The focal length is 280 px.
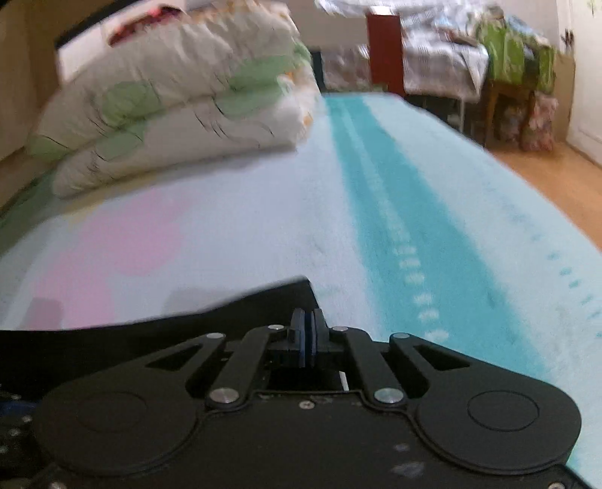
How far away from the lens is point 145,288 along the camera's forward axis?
0.247 meters

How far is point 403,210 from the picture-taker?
294 millimetres

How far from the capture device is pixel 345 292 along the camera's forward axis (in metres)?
0.218

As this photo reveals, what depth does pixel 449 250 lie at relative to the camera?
0.237 meters

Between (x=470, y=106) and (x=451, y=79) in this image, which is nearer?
(x=451, y=79)

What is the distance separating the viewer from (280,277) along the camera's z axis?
0.786ft

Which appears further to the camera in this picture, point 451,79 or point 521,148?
point 521,148

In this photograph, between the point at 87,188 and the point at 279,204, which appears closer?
the point at 279,204

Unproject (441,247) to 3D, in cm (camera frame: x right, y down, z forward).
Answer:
(12.8, 0.0, 24.2)

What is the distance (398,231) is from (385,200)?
59mm

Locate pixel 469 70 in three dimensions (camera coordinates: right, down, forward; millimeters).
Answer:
(790, -862, 977)

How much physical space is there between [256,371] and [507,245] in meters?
0.272

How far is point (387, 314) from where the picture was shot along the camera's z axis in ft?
0.644

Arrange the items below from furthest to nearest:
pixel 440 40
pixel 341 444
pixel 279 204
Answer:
pixel 440 40 → pixel 279 204 → pixel 341 444

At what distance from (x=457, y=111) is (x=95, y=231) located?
1.819m

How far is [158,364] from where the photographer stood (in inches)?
2.63

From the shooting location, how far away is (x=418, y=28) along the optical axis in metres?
1.055

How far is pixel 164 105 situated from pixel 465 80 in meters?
1.330

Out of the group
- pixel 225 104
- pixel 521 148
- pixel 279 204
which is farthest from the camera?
pixel 521 148

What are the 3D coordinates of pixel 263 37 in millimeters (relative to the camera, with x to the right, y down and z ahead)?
(-71, -339, 351)

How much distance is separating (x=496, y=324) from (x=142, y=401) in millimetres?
220

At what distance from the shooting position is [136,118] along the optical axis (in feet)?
1.364

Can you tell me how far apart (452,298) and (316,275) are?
0.115 m
